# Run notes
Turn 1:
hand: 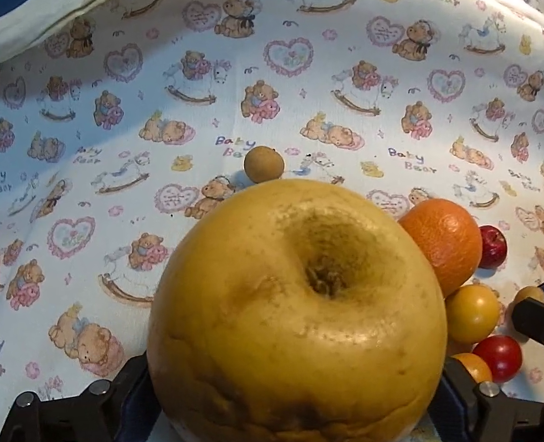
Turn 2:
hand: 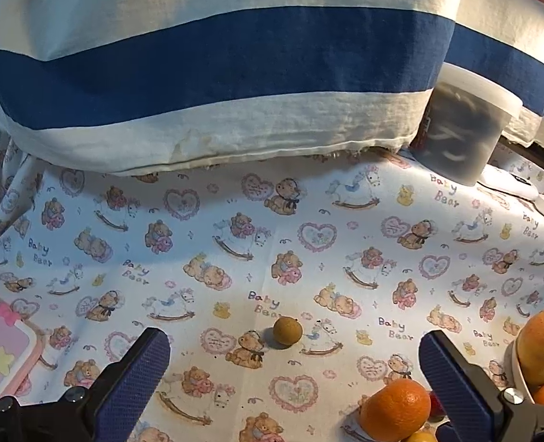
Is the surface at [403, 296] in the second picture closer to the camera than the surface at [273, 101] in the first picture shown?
no

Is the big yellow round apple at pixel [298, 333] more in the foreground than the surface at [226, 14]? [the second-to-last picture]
yes

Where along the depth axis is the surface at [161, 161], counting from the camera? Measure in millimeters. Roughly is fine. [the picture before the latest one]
203 millimeters

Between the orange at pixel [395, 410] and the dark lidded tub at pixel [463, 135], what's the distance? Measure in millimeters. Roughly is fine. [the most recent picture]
239 millimeters

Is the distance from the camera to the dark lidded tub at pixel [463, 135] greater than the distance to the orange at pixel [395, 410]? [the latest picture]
yes

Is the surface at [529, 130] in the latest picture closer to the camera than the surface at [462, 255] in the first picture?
no

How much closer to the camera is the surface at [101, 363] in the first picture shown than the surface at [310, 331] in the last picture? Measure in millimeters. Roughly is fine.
140 millimeters

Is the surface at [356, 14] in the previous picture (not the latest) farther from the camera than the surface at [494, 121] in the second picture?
no

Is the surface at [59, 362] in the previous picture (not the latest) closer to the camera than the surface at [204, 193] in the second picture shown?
yes

